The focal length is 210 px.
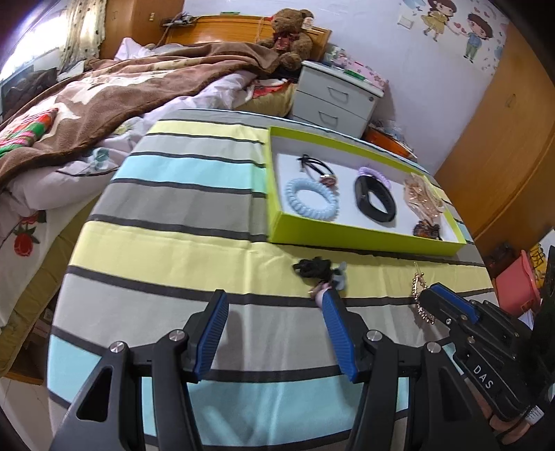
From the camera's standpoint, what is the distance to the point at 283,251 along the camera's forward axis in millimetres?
168

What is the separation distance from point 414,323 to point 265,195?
0.621ft

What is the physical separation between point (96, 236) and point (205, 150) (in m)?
0.154

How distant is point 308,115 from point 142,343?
1099 millimetres

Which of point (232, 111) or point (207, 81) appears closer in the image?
point (232, 111)

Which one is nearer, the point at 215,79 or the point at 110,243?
the point at 110,243

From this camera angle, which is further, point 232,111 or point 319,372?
point 232,111

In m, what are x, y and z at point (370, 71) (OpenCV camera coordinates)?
(0.544, -0.947, 0.843)

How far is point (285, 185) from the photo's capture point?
213 millimetres

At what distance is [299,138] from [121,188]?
213 millimetres

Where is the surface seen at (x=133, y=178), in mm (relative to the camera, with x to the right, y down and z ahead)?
(-143, -61, 176)

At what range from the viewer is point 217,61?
0.680 meters

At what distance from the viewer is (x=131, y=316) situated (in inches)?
4.29

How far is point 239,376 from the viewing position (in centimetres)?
10.7

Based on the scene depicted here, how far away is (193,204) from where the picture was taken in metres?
0.174

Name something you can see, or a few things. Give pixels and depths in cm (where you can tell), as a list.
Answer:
- teddy bear [291,38]
- lime-green tray [347,243]: 17.6 cm
- gold hair clip [416,286]: 17.1 cm
- bear hair tie [323,274]
- white nightstand [333,101]: 82.4 cm
- brown blanket [104,97]

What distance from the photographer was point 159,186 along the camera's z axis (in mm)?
178

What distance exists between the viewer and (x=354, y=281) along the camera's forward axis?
6.61 inches
